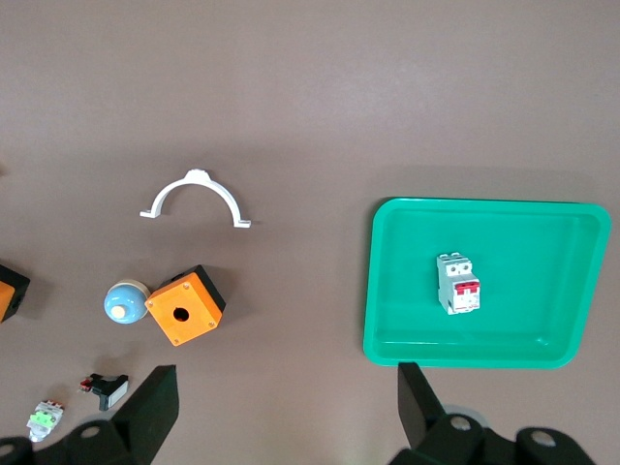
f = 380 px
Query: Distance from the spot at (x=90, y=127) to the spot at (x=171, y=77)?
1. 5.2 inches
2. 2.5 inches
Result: 1.
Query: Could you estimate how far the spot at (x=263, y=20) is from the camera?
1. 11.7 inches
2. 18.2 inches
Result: 2.
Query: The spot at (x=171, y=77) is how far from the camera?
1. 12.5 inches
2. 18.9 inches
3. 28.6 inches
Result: 2.
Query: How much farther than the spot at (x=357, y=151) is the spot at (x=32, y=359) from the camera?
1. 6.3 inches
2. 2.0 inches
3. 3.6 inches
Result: 3.
